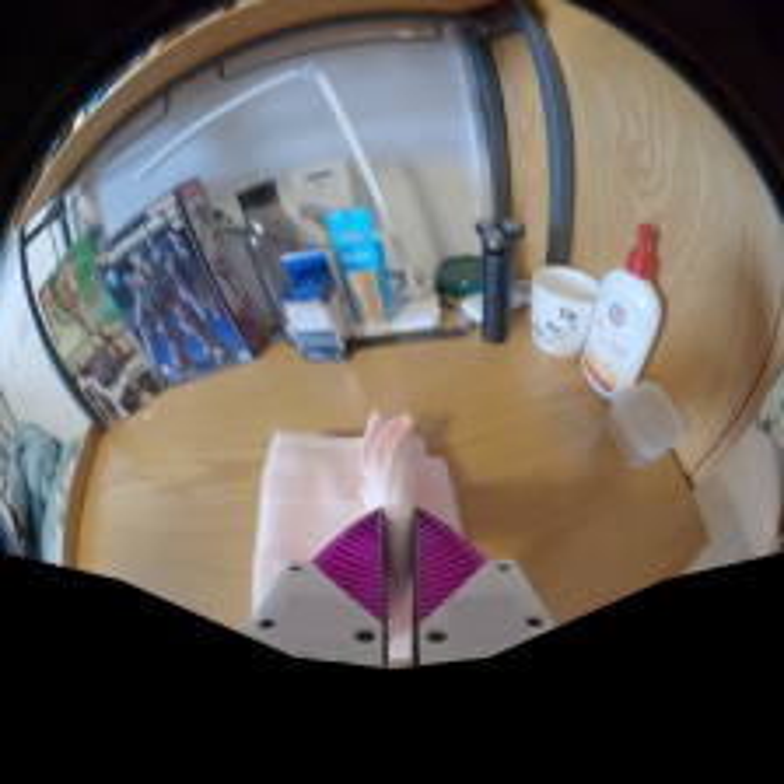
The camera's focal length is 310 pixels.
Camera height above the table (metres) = 0.26
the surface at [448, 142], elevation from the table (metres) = 0.26
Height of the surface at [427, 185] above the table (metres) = 0.17
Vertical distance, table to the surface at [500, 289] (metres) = 0.08
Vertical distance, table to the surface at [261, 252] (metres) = 0.16
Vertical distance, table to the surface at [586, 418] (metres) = 0.00
